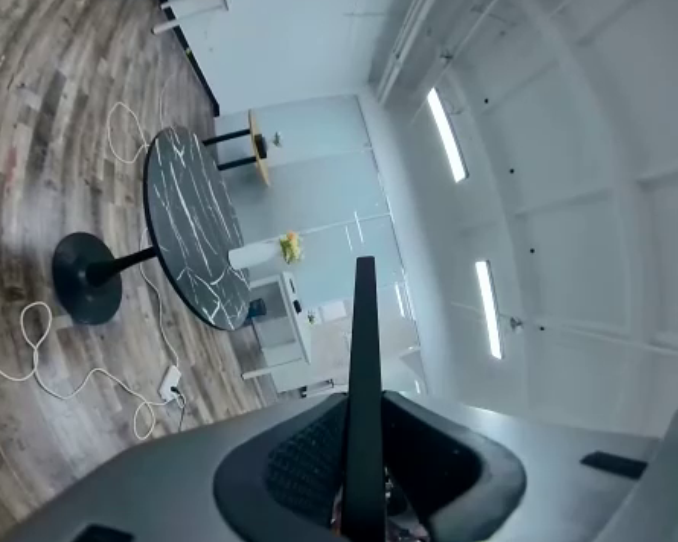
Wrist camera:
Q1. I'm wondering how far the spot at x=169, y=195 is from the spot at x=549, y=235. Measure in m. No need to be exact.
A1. About 3.5 metres

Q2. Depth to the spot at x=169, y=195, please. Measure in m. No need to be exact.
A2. About 0.6 metres

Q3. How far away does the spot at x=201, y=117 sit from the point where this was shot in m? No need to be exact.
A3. About 2.7 metres

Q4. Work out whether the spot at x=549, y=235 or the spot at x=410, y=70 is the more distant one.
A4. The spot at x=410, y=70

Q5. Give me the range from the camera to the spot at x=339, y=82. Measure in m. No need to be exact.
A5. About 3.4 metres

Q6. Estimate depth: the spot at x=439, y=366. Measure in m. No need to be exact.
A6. About 3.6 metres

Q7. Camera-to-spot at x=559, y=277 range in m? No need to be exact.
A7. About 2.1 metres

